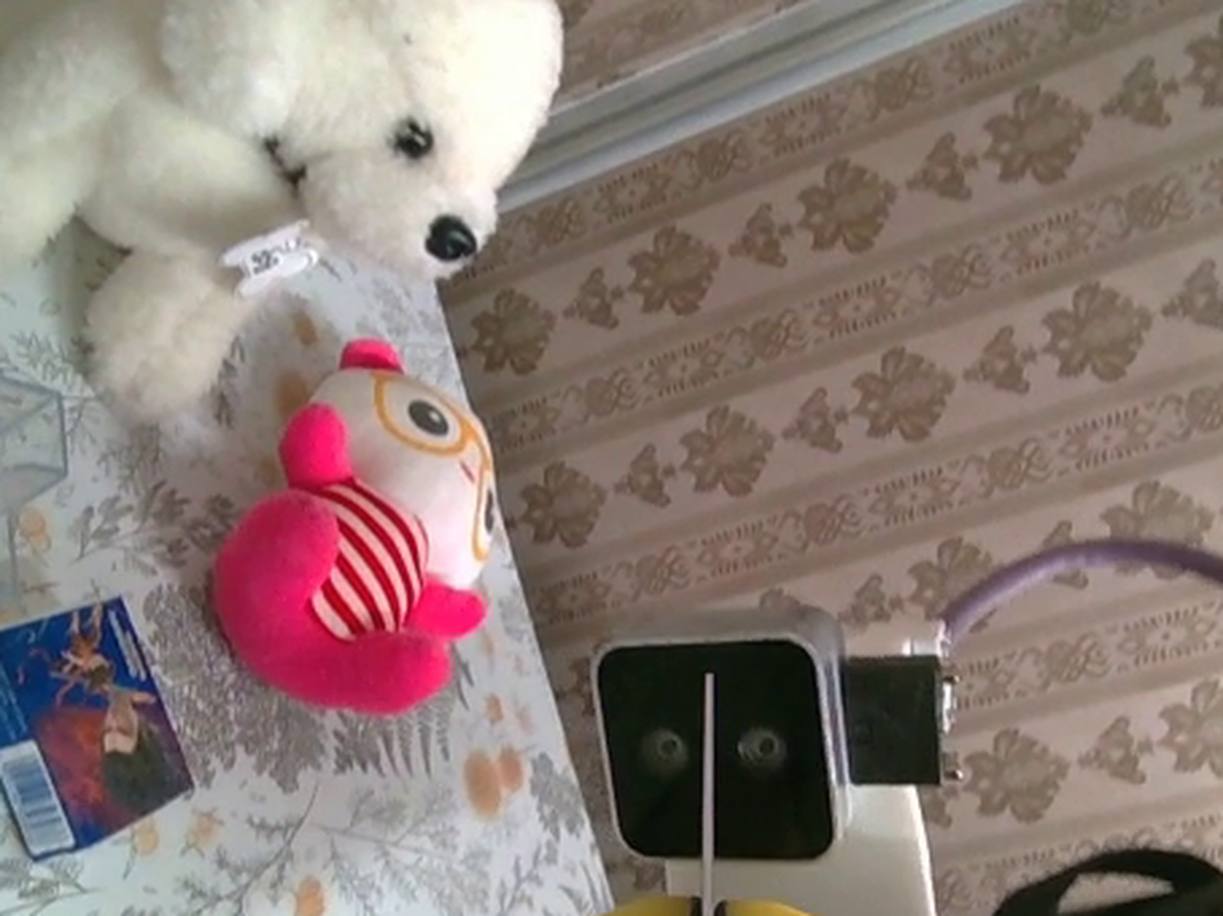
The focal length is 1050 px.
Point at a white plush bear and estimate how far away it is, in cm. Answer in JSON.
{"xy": [222, 111], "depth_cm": 34.2}
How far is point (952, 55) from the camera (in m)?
0.725
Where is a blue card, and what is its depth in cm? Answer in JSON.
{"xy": [71, 720], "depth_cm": 33.1}
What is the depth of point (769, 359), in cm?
76.9
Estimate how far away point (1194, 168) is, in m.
0.689
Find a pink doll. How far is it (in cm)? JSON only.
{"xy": [367, 556], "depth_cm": 45.7}
